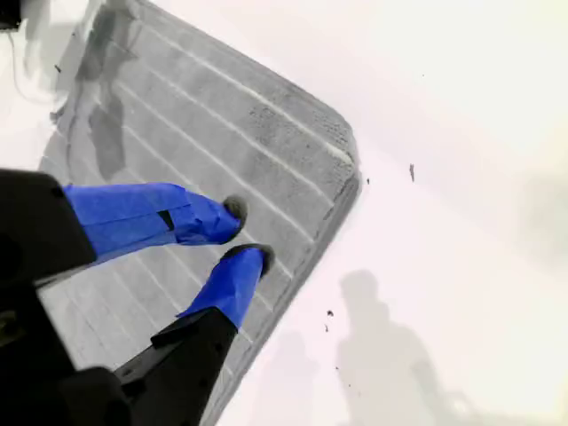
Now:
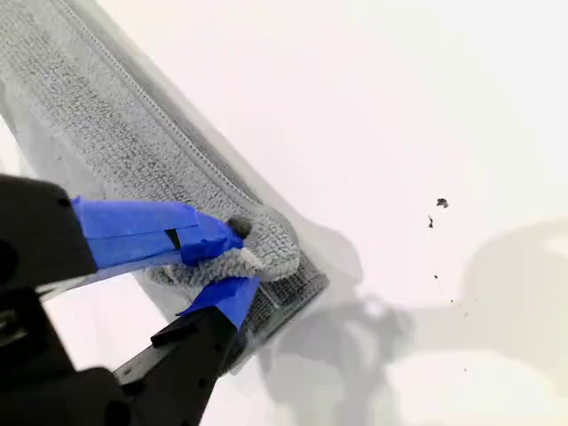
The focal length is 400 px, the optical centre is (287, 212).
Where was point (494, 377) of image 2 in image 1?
out of view
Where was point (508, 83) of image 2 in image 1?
[369, 258]
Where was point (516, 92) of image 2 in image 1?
[376, 263]
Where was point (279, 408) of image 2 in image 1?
out of view
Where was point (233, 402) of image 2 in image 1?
out of view
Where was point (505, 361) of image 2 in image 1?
out of view
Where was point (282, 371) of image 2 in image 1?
out of view
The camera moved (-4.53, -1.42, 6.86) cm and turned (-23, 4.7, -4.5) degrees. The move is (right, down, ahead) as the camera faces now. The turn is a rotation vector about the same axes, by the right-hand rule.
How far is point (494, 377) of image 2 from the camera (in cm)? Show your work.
Same point in image 1: out of view, so can't triangulate
Depth by eye: about 15.3 cm
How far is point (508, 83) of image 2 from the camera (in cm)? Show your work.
Same point in image 1: (369, 258)
Lens distortion: small
With the camera's turn undone = (369, 258) rotated by (23, -4.7, 4.5) degrees = (340, 100)
Parallax in x = 340 - 508 = -168 px
Pixels from centre = 340 - 287 = 53 px
Depth = (focal length * move right - pixels from centre * move ahead) / parallax = (400 * (-4.53) - 53 * 6.86) / (-168) = (-1812 - 363.58) / (-168) = -2175.58 / (-168) = 12.9 cm
